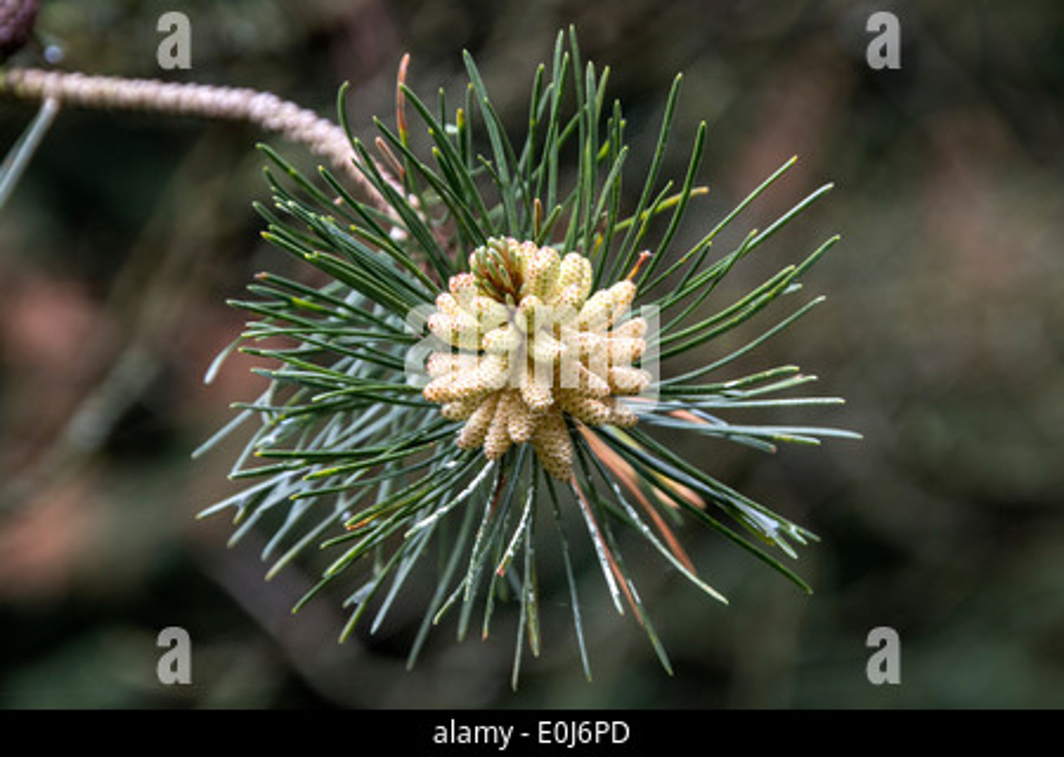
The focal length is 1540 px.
In this picture, how far from the camera is the cluster of pollen cone @ (533, 351)? Answer: 247 mm
Point (615, 405) — depth? Answer: 255 mm
distance from camera to point (559, 453)? Answer: 254 mm
Point (266, 119) — depth? Answer: 279 mm
How far is point (618, 344) from me, looking through this camera? Answer: 248 mm
